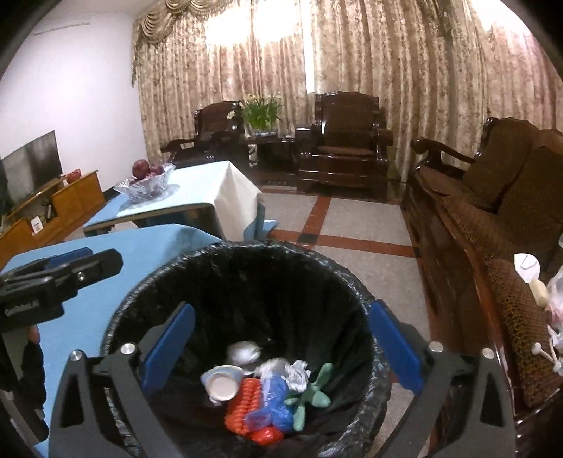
Tell me the distance between the bin located at (246,254) and point (273,148). Tell me briefly. Around 2.10 meters.
does the bin located at (246,254) sit further than 0.18 meters away from the lens
True or false? True.
Is point (181,247) nearer to the point the photo was taken from than point (147,144)? True or false? True.
What's the z-distance of point (298,88) from the camera? Answer in a sentence. I'd estimate 2.06 meters.
